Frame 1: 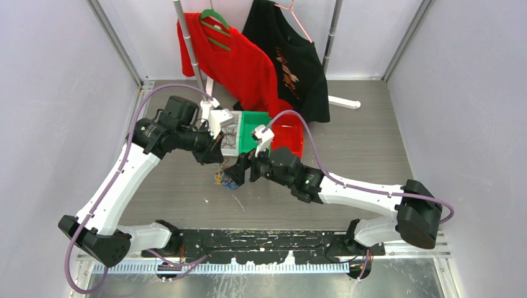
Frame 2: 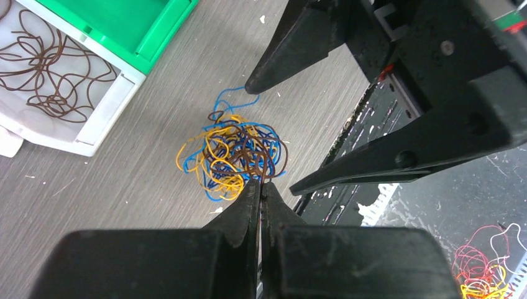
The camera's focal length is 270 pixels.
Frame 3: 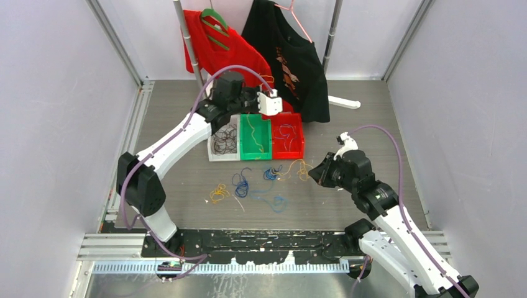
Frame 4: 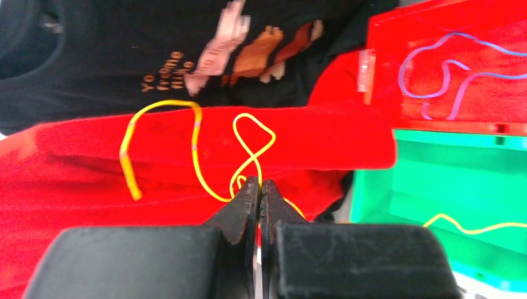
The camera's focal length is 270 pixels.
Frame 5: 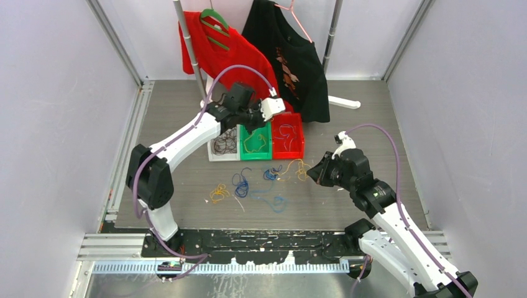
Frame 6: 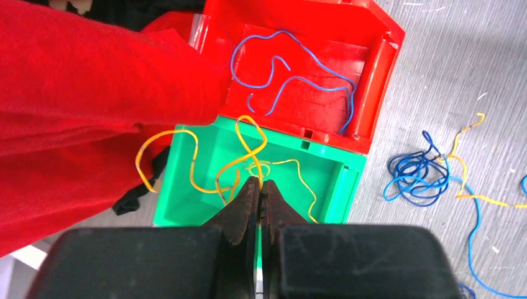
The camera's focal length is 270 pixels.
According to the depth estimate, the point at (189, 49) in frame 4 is 27 centimetres from the camera.
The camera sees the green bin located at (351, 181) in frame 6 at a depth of 26 centimetres.
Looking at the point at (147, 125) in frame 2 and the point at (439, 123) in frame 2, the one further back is the point at (147, 125) in frame 2.
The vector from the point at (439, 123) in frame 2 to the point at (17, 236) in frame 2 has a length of 47 centimetres.
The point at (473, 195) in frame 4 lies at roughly 28 centimetres from the camera.
